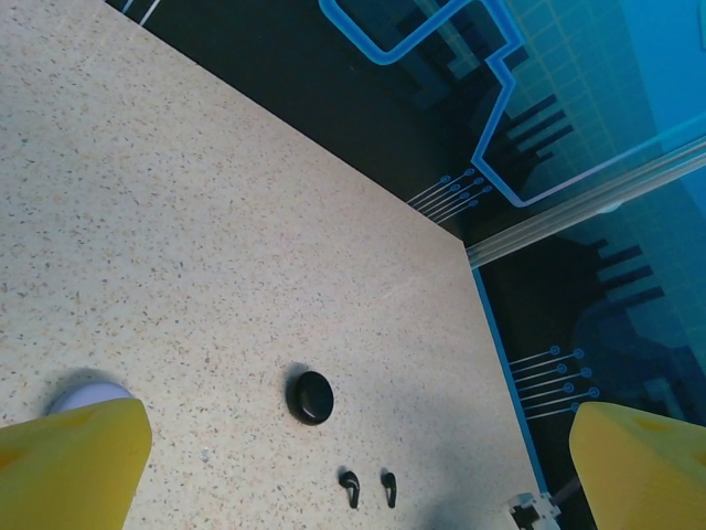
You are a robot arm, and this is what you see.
Q: the point at x=628, y=431 vs the lilac case at x=91, y=393, which is further away
A: lilac case at x=91, y=393
Q: What's the depth to the point at x=314, y=76? Measure in cm.
A: 53.9
Q: Which one is more in the foreground, the point at x=608, y=200 or the point at x=437, y=325?
A: point at x=437, y=325
Q: As seen in the photo, which lies farther from the camera: the point at x=488, y=370 or the point at x=375, y=498?
A: point at x=488, y=370
Q: Depth to the point at x=703, y=348, please. Measure in cm.
A: 69.5
Q: dist the point at x=488, y=370 to the lilac case at x=91, y=393? Measure in cm.
A: 66.6
Q: Measure how far the point at x=437, y=325 and the point at x=703, y=348 are from each other. Measure in cm.
A: 43.9
